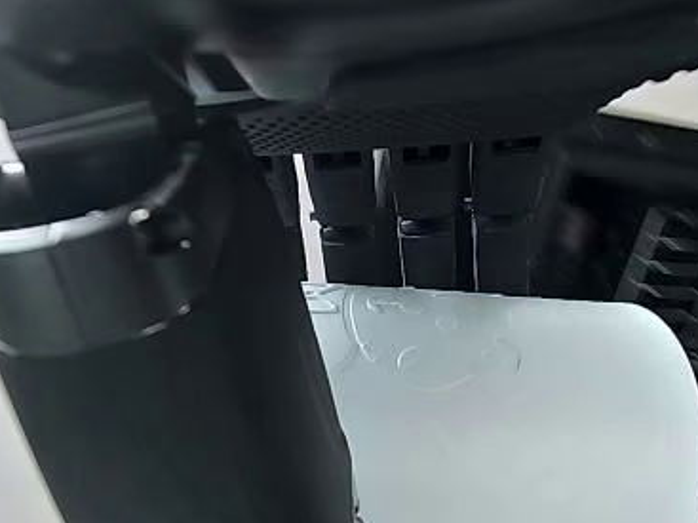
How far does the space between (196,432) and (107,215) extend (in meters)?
0.023

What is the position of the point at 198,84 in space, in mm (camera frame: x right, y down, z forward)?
(-15, -17, 58)

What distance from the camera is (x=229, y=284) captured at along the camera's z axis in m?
0.060

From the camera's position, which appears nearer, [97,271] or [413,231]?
[97,271]

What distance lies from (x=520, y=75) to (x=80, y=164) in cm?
4.3

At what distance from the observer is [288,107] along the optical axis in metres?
0.077

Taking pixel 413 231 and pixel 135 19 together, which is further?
pixel 413 231

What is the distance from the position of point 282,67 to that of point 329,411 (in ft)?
0.149

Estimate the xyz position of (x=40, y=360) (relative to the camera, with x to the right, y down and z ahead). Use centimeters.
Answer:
(-2.9, 0.9, 5.4)

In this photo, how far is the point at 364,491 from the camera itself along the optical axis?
0.095 m

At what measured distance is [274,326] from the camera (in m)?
0.065

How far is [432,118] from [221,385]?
50 millimetres

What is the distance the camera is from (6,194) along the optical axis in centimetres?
5.8

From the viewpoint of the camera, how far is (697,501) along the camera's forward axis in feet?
0.345

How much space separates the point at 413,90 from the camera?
0.201 ft

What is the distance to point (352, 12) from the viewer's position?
5.0 centimetres

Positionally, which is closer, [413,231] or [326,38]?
[326,38]

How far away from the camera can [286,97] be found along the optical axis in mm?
62

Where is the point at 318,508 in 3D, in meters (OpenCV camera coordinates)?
(-0.004, 0.032, 0.071)
